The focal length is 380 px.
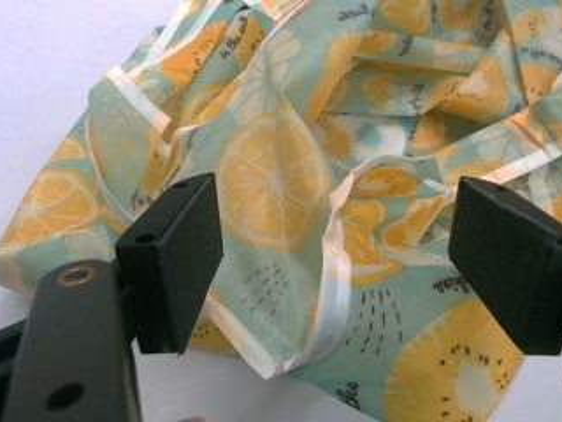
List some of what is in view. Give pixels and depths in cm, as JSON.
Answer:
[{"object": "lemon-print cloth bag", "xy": [360, 139], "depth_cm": 21.1}]

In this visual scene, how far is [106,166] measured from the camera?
15.2 cm

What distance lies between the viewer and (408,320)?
0.117 meters

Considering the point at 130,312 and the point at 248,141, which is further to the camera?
the point at 248,141

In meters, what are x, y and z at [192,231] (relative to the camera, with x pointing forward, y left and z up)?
(0.088, 0.020, -0.005)

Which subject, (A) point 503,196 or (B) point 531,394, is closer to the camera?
(A) point 503,196

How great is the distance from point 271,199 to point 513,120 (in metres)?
0.147

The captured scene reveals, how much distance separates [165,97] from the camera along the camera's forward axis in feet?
0.557

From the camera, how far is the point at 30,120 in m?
0.212

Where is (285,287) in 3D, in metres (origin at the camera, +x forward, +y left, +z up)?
(0.122, -0.002, -0.024)

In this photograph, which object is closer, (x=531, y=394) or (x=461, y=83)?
(x=531, y=394)

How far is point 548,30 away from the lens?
21.6 centimetres

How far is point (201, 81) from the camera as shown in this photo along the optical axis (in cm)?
18.1

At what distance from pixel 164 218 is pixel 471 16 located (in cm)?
26.0

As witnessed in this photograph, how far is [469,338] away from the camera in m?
0.116

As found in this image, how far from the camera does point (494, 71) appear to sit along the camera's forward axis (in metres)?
0.214

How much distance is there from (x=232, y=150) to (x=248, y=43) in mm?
77

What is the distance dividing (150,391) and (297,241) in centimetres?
8.6
